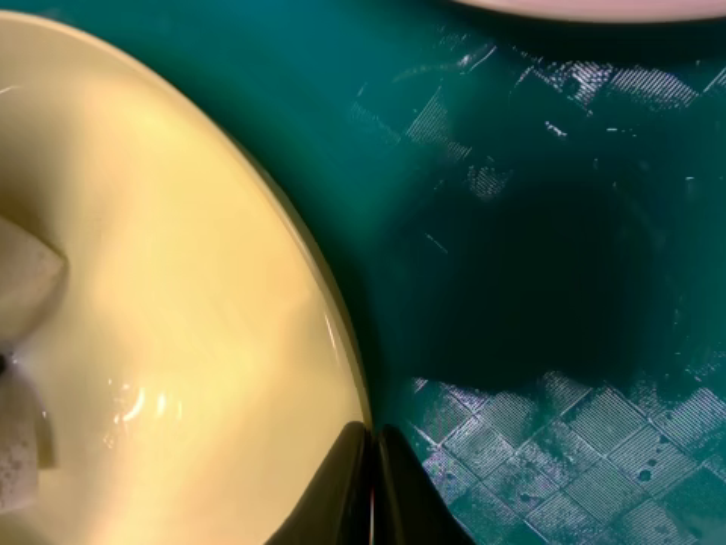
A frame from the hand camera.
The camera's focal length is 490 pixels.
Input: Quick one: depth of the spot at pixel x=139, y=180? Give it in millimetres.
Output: 126
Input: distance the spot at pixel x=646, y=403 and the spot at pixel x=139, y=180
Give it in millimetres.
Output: 128
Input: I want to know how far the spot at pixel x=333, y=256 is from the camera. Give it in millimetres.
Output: 115
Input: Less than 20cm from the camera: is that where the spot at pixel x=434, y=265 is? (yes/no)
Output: Yes
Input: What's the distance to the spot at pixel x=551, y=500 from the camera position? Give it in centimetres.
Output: 11.1
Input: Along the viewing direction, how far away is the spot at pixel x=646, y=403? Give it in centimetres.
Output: 9.9
